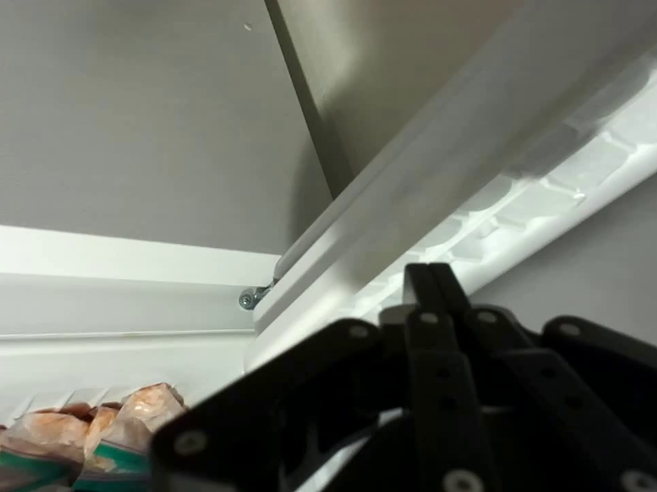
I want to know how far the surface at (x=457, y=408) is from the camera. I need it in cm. 8.7 centimeters.
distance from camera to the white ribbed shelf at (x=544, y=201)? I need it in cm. 25.8 centimeters.
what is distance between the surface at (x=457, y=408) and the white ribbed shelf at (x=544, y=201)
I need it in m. 0.200 meters.
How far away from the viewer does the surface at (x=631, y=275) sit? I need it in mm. 270 millimeters.
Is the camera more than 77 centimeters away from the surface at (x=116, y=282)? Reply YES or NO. NO.
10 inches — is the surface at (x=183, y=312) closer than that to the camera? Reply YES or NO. NO.
